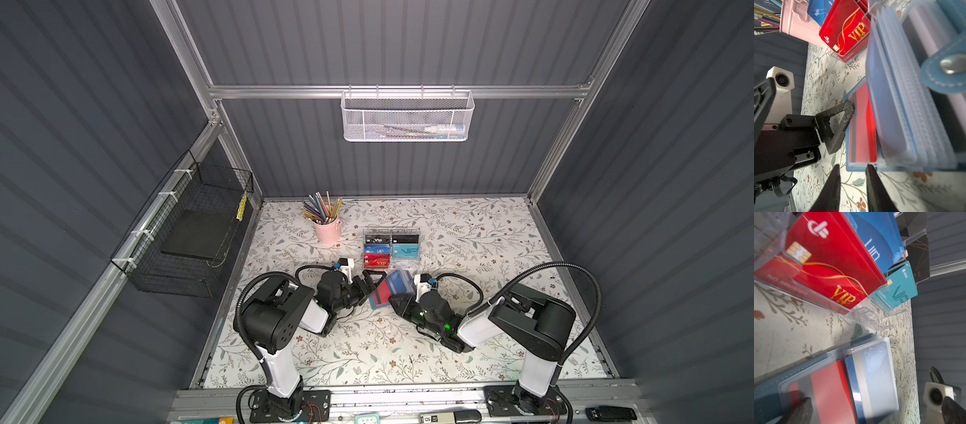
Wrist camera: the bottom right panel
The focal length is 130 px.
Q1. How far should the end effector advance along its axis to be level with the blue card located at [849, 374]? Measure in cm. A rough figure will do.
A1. 4 cm.

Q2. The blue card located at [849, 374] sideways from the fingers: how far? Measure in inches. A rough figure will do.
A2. 1 in to the left.

